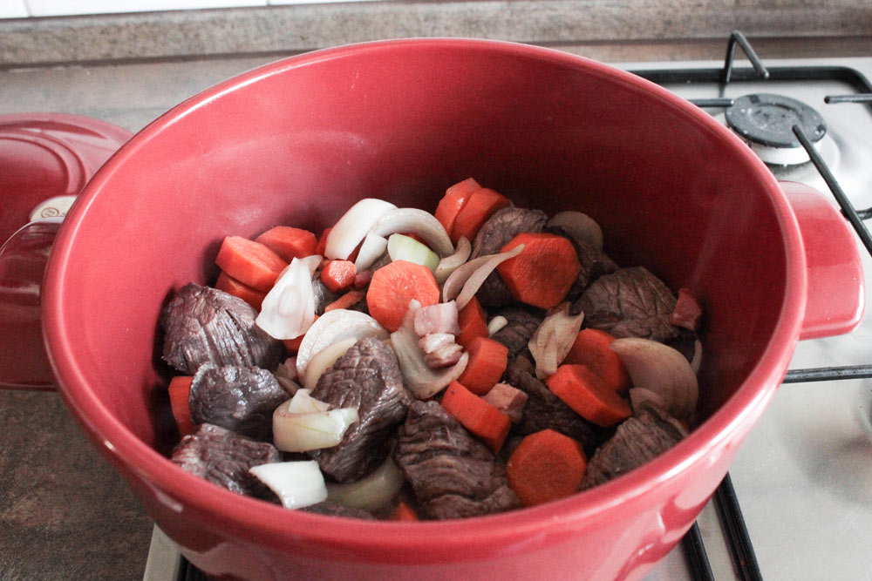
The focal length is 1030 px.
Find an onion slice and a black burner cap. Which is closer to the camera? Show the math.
Onion slice: pixel (418, 361), depth: about 43.3 cm
Black burner cap: pixel (774, 119), depth: about 54.6 cm
Comparison: 43.3 < 54.6
Closer: onion slice
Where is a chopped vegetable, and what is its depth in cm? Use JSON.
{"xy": [660, 373], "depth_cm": 40.8}
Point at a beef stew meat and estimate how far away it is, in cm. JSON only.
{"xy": [371, 400], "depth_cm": 40.1}
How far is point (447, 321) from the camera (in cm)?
43.8
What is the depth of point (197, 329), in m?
0.414
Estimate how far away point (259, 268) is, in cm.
45.1
